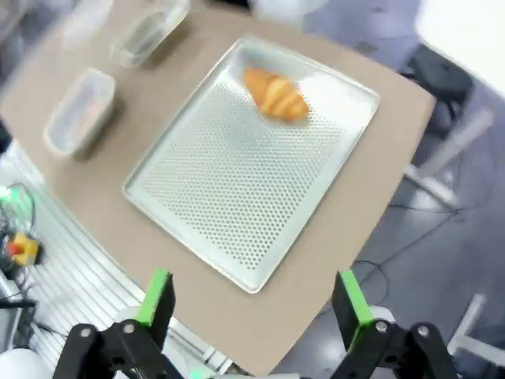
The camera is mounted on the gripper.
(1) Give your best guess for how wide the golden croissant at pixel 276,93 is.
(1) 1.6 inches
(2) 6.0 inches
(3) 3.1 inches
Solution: 3
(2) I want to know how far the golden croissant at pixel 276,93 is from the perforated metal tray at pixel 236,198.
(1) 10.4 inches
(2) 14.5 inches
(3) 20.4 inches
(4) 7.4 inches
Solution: 4
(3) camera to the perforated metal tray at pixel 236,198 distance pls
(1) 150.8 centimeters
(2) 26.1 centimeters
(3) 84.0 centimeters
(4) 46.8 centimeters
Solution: 4
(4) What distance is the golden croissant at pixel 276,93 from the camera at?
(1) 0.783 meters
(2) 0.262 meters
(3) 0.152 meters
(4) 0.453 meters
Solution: 4
